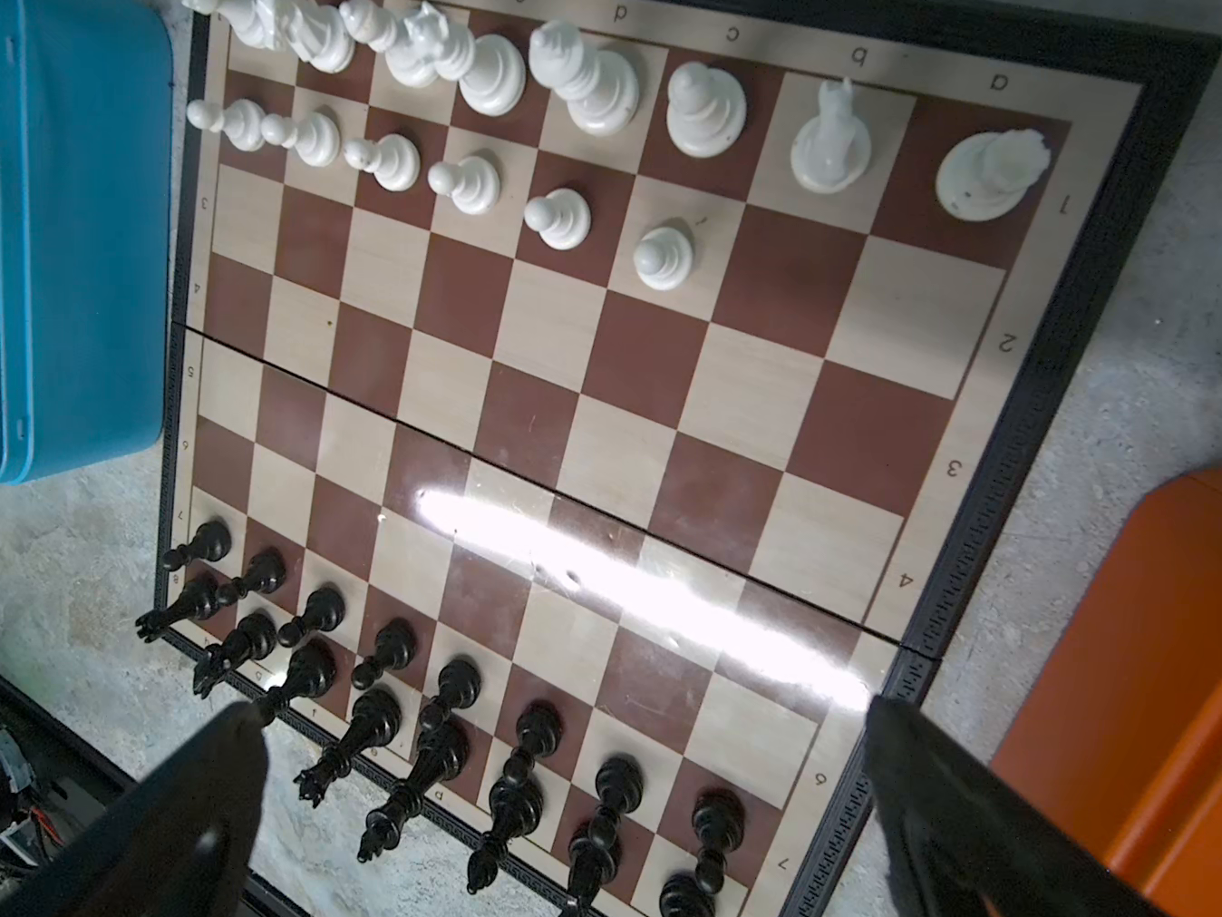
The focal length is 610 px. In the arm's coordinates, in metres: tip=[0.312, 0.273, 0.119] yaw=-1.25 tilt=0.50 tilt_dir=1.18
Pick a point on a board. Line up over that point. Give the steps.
Board: at (654, 378)
Going straight down, the gripper lands at: (679, 519)
Gap right in the picture ≈ -0.007 m
Gap up in the picture ≈ 0.039 m
Picture right, in the arm's axes = (cos(yaw), sin(yaw)) = (cos(-1.25), sin(-1.25)) = (0.315, -0.949)
Picture up, in the arm's axes = (-sin(yaw), cos(yaw)) = (0.949, 0.315)
Move = gap right * picture right + gap up * picture up = -0.007 * (0.315, -0.949) + 0.039 * (0.949, 0.315) = (0.035, 0.019) m
Goal = tip + move = (0.312, 0.273) + (0.035, 0.019) = (0.347, 0.292) m
Distance to move = sqrt(0.035^2 + 0.019^2) = 0.040 m
Lined up to begin with (within 0.02 m)? 0.040 >= 0.02, so no
